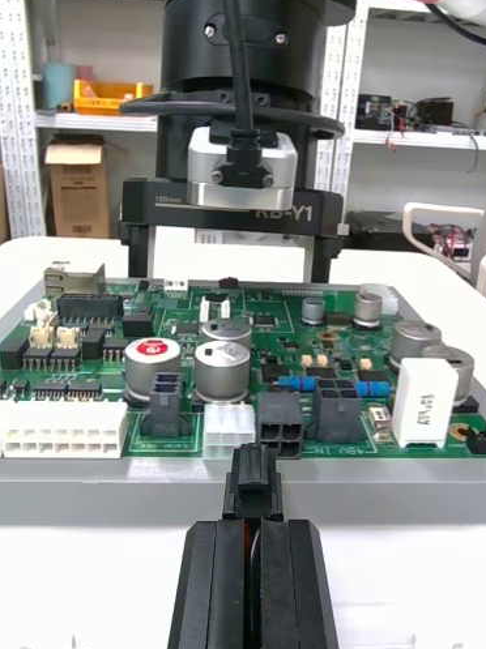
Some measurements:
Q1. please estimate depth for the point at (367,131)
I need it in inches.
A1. approx. 90.1 inches

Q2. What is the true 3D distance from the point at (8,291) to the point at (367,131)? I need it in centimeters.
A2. approx. 204.0 centimeters

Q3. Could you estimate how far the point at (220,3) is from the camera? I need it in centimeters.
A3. approx. 23.8 centimeters

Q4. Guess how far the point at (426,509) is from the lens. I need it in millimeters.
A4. approx. 143 millimeters

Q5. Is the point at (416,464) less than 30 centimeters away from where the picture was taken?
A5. yep

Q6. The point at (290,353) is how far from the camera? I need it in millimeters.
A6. approx. 208 millimeters

